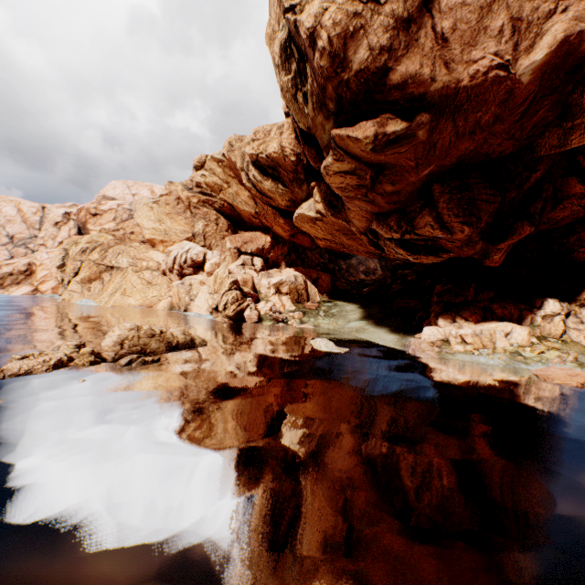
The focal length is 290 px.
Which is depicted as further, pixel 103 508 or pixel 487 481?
pixel 487 481

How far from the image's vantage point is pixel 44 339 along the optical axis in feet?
90.7

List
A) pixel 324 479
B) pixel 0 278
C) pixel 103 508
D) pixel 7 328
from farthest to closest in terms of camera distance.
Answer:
1. pixel 0 278
2. pixel 7 328
3. pixel 324 479
4. pixel 103 508

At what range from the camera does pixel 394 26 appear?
19531mm

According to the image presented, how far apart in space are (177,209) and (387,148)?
2231 inches

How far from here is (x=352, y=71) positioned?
20.8 meters

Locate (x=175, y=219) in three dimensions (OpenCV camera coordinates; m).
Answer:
(-26.82, -16.72, 67.31)

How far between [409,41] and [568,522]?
1044 inches

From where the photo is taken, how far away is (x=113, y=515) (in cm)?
835

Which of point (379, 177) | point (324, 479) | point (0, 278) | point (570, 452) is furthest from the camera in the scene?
point (0, 278)

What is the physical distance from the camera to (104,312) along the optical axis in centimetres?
4709

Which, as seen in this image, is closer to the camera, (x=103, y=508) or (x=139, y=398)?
(x=103, y=508)

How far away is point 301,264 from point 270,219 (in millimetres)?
13029

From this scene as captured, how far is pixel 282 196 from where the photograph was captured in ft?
151

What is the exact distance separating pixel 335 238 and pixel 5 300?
61.9 meters

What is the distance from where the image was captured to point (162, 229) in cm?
6775

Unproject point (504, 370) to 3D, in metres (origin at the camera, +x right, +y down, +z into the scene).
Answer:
(19.04, 7.03, 26.31)

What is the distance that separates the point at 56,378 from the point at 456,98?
32215mm

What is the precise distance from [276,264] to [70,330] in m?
38.0

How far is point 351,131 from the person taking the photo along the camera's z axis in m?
22.8

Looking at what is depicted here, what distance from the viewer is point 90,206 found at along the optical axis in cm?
7969

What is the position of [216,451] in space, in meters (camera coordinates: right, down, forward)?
(-3.05, 6.34, 11.70)

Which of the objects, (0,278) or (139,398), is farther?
(0,278)
